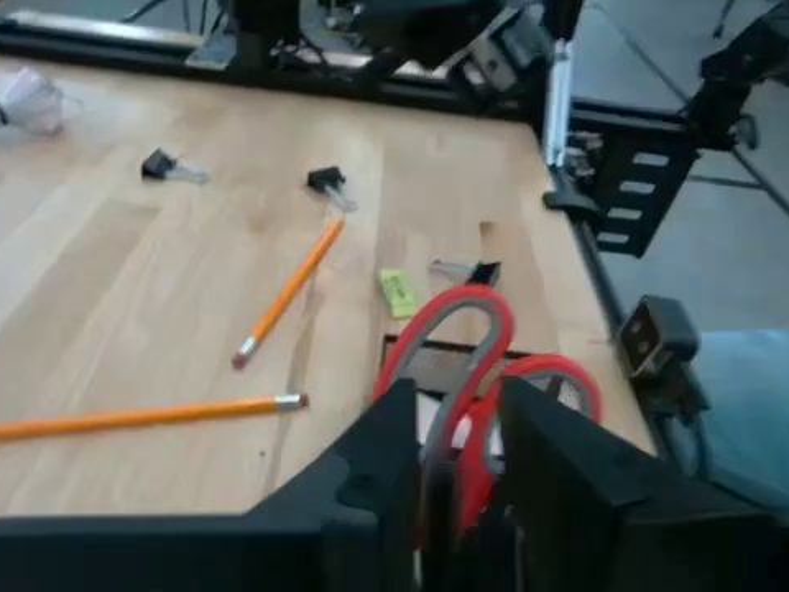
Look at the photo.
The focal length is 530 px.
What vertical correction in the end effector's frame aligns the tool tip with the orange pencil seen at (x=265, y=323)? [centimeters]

8.3 centimeters down

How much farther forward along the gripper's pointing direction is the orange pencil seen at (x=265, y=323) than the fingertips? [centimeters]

24.0 centimeters

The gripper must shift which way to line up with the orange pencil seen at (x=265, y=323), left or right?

Left

